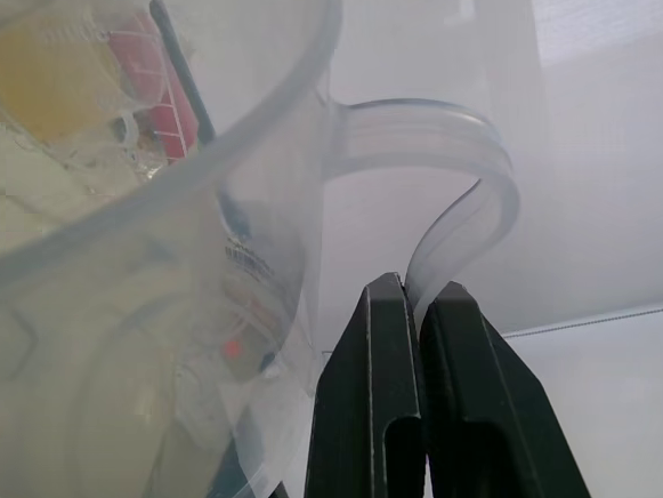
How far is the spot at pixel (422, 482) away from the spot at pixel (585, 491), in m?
My estimate is 0.021 m.

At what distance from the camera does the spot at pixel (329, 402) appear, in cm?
Close to 6.4 cm.

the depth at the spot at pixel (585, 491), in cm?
It's about 5.8 cm away.

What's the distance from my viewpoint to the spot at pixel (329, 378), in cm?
The camera is 6.8 cm from the spot at pixel (329, 378).

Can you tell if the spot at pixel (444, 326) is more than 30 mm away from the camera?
yes

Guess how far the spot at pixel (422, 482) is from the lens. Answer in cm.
The spot at pixel (422, 482) sits about 6.6 cm away.

